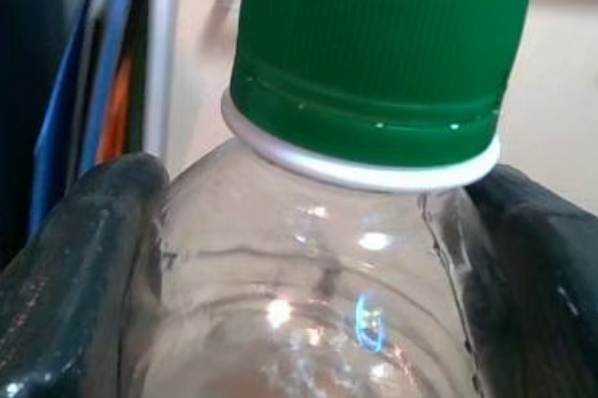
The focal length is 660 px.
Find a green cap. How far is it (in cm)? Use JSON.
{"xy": [377, 31], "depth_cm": 6.0}
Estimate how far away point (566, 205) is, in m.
0.081
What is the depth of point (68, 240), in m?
0.073
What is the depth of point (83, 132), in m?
0.561
